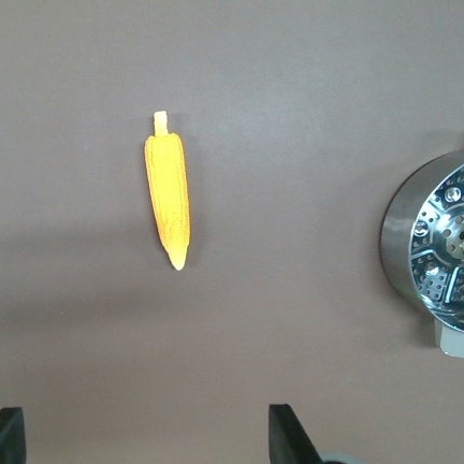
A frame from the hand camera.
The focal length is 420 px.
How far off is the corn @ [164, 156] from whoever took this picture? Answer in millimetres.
About 531 millimetres.

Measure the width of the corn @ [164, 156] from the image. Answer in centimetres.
About 4.6 centimetres, judging by the image.

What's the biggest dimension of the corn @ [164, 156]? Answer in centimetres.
Somewhere around 20.7 centimetres.

